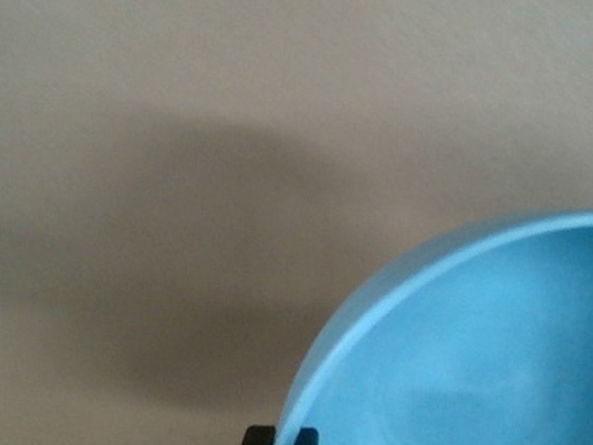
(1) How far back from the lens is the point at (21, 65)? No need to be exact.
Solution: The camera is separated from the point at (21, 65) by 0.25 meters.
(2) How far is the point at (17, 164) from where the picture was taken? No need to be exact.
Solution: From the lens, the point at (17, 164) is about 0.27 meters away.
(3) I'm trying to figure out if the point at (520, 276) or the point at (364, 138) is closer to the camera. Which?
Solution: Between the point at (520, 276) and the point at (364, 138), the one more in the foreground is the point at (520, 276).
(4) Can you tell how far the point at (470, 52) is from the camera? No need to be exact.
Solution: Looking through the camera, the point at (470, 52) is about 0.27 meters away.
